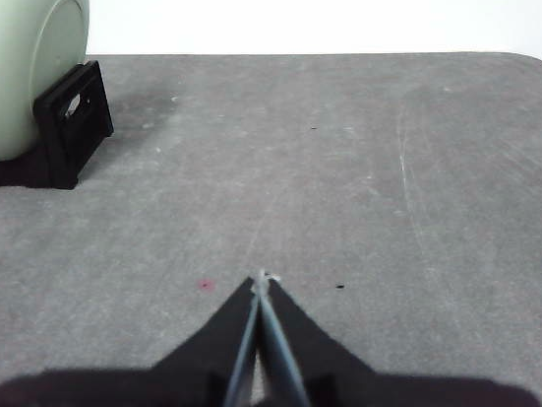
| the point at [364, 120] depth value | 20 inches |
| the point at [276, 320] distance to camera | 4 inches |
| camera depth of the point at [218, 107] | 21 inches |
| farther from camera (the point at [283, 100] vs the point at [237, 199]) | the point at [283, 100] |
